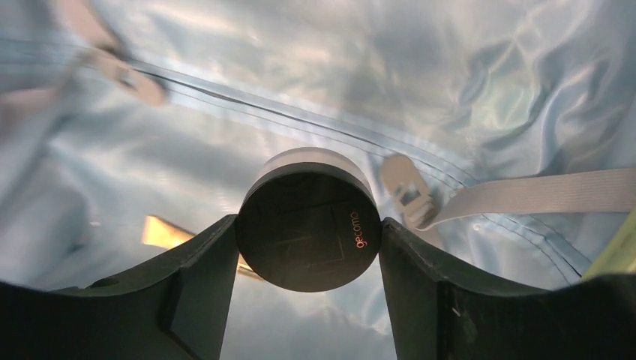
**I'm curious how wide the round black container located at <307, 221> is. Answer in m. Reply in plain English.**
The breadth of the round black container located at <307, 221> is about 0.057 meters.

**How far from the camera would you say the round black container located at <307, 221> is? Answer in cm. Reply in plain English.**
The distance between the lens and the round black container located at <307, 221> is 12.9 centimeters.

